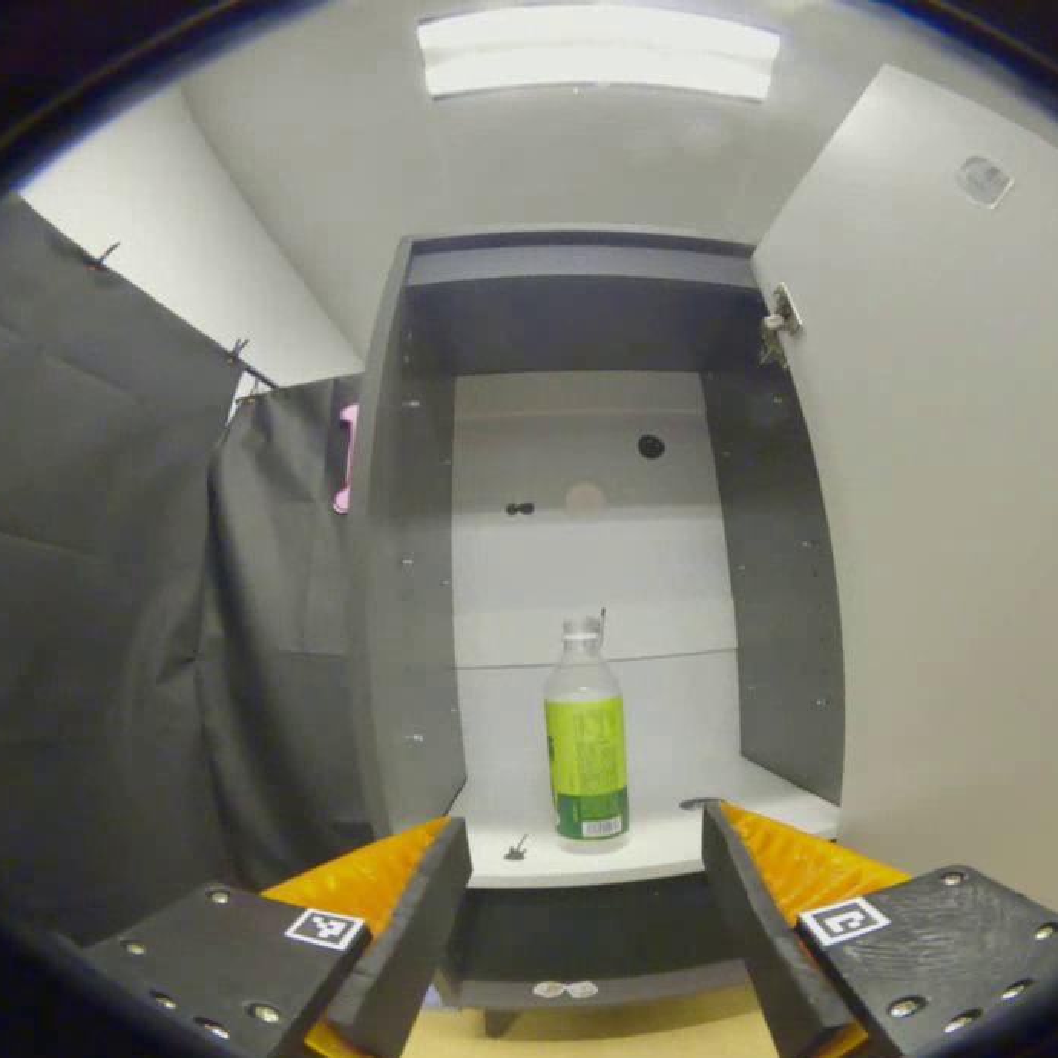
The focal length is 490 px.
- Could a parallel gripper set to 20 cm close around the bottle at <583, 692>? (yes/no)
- yes
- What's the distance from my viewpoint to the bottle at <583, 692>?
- The distance from the camera to the bottle at <583, 692> is 373 mm.
